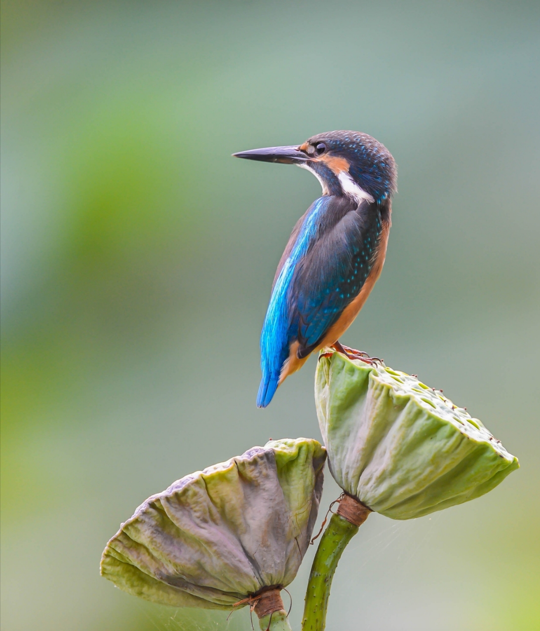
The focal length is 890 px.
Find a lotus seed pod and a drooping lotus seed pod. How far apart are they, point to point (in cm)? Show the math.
Lotus seed pod: at (222, 531), depth ≈ 36.3 cm
Drooping lotus seed pod: at (402, 439), depth ≈ 36.2 cm
Offset in the image plane ≈ 8.2 cm
Depth offset = 36.3 − 36.2 = 0.1 cm
Straight-line distance = √(offset in the image plane² + depth offset²) = √(8.2² + 0.1²) = 8.2 cm
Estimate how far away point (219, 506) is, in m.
0.36
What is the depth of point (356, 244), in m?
0.47
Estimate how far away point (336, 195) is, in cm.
49.8
